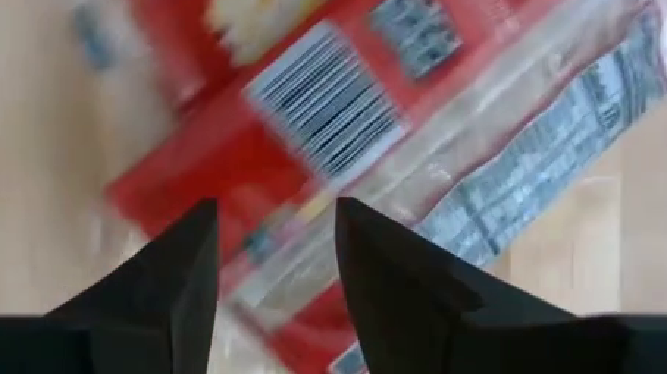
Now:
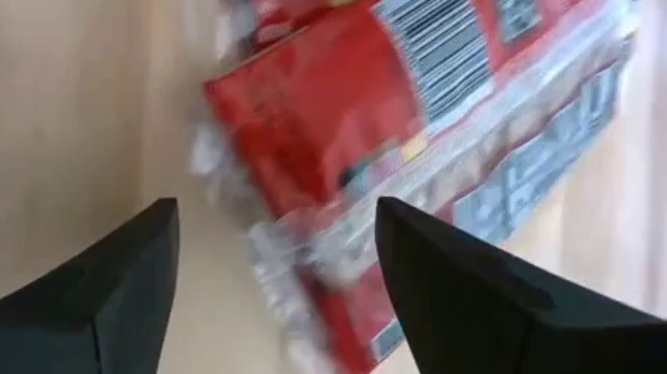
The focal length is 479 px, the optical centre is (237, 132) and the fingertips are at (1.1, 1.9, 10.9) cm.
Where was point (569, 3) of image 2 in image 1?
[509, 8]
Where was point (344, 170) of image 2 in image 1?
[243, 238]
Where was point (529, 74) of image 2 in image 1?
[460, 100]
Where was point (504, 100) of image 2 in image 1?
[424, 138]
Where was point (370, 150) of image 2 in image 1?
[265, 218]
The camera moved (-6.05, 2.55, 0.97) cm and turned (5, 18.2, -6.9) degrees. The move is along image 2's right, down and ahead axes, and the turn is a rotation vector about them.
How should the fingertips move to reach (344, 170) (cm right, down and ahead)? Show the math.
Same point in image 1: (243, 238)
Lens distortion: small
Corrected for the turn = (243, 238) rotated by (-5, -18.2, 6.9) degrees = (68, 280)
Shift in x = 68 - 344 = -276 px
Pixels from centre = 68 - 237 = -169 px
Depth = (focal length × move right - pixels from centre × move ahead) / shift = (479 × (-6.05) - (-169) × 0.97) / (-276) = (-2897.95 - (-163.93)) / (-276) = -2734.02 / (-276) = 9.9 cm
Right of the camera = (x - centre x) × depth / focal length = (344 - 237) × 9.9 / 479 = 2.2 cm
Down from the camera = (y - centre y) × depth / focal length = (170 - 132) × 9.9 / 479 = 0.8 cm
From the fingertips = (right, down, depth) - fingertips = (2.2, 0.8, 9.9) - (1.1, 1.9, 10.9) = (1.1, -1.1, -1.0) cm
Between the fingers? maybe
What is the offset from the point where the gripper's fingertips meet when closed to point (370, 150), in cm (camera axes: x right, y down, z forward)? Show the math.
Same point in image 1: (265, 218)
Lens distortion: small
Corrected for the turn = (265, 218) rotated by (-5, -18.2, 6.9) degrees = (95, 260)
Shift in x = 95 - 370 = -275 px
Pixels from centre = 95 - 237 = -142 px
Depth = (focal length × move right - pixels from centre × move ahead) / shift = (479 × (-6.05) - (-142) × 0.97) / (-275) = (-2897.95 - (-137.74)) / (-275) = -2760.21 / (-275) = 10.0 cm
Right of the camera = (x - centre x) × depth / focal length = (370 - 237) × 10.0 / 479 = 2.8 cm
Down from the camera = (y - centre y) × depth / focal length = (150 - 132) × 10.0 / 479 = 0.4 cm
From the fingertips = (right, down, depth) - fingertips = (2.8, 0.4, 10.0) - (1.1, 1.9, 10.9) = (1.7, -1.5, -0.9) cm
Between the fingers? maybe
